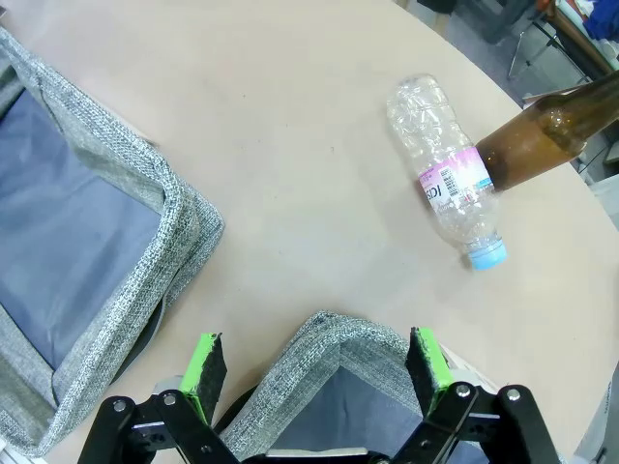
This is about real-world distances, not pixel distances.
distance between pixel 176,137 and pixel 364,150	16.1 centimeters.
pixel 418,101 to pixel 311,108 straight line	10.0 centimeters.
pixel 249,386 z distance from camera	25.1 centimeters.
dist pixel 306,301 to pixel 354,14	29.6 centimeters.
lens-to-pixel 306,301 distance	26.8 centimeters.
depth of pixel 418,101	29.6 centimeters.
